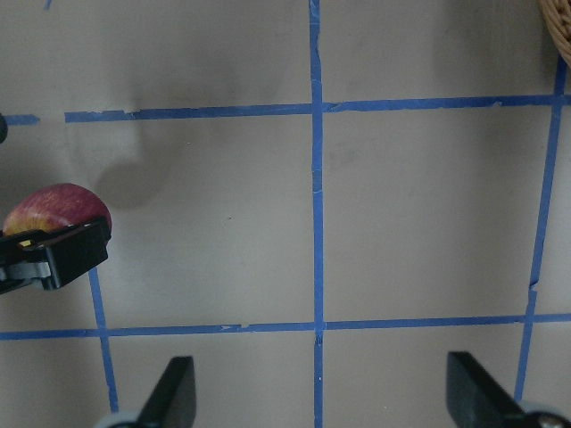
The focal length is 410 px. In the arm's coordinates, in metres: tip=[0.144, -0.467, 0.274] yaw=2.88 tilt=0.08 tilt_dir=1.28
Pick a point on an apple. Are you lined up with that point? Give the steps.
Apple: at (58, 205)
Where the gripper would land: (299, 217)
Offset right in the image ≈ -0.196 m
Offset up in the image ≈ 0.035 m
Image right, in the arm's axes = (cos(yaw), sin(yaw)) = (cos(2.88), sin(2.88)) = (-0.966, 0.259)
Image up, in the arm's axes = (-sin(yaw), cos(yaw)) = (-0.259, -0.966)
Move = offset right * image right + offset up * image up = -0.196 * (-0.966, 0.259) + 0.035 * (-0.259, -0.966) = (0.180, -0.085) m
New position = tip + move = (0.144, -0.467) + (0.180, -0.085) = (0.324, -0.552) m
Length of the move = sqrt(0.180^2 + (-0.085)^2) = 0.199 m
Lined up (within 0.02 m)? 0.199 >= 0.02, so no
